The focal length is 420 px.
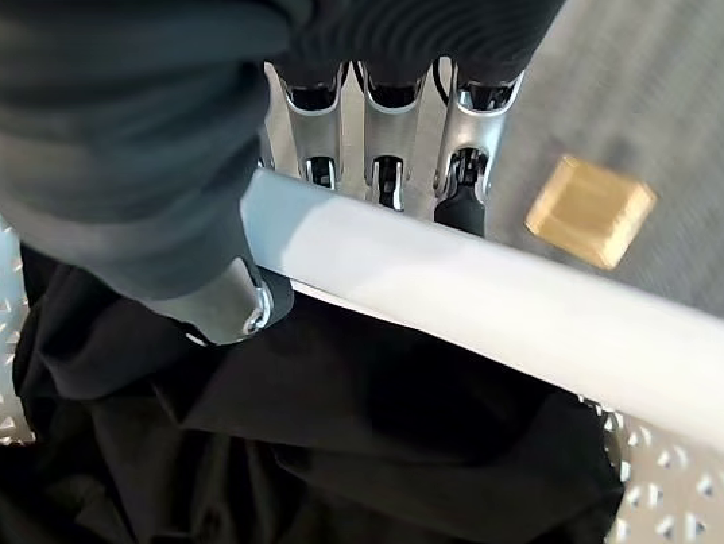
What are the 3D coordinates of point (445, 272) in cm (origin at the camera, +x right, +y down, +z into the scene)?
(1.7, 0.0, 8.6)

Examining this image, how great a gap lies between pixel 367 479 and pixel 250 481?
2.23 inches

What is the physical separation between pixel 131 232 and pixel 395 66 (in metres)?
0.052

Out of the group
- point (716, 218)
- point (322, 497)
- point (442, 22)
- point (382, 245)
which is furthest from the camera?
point (716, 218)

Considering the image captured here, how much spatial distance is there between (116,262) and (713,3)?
0.760 meters

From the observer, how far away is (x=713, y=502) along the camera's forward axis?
0.089 m

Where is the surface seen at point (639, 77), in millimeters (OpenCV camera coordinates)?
(362, -254, 576)

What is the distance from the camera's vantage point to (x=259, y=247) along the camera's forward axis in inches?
3.88

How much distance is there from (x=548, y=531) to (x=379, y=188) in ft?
0.416

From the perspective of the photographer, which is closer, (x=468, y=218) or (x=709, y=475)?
(x=709, y=475)

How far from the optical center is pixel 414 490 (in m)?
0.144

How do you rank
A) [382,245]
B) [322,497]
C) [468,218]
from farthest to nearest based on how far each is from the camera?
1. [322,497]
2. [468,218]
3. [382,245]

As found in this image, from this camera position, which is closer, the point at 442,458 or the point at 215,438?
the point at 442,458

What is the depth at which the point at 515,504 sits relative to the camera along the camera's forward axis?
14.0 centimetres

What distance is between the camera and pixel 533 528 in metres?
0.140

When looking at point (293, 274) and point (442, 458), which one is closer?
point (293, 274)

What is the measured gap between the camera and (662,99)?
56.4 cm

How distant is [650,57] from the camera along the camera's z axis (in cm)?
57.3

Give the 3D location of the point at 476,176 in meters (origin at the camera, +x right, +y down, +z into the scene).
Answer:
(0.034, -0.028, 0.128)

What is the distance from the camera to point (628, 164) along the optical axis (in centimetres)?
57.3

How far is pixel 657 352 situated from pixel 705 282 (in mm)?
581

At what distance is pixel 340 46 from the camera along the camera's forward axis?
0.223ft

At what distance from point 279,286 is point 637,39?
2.247 feet
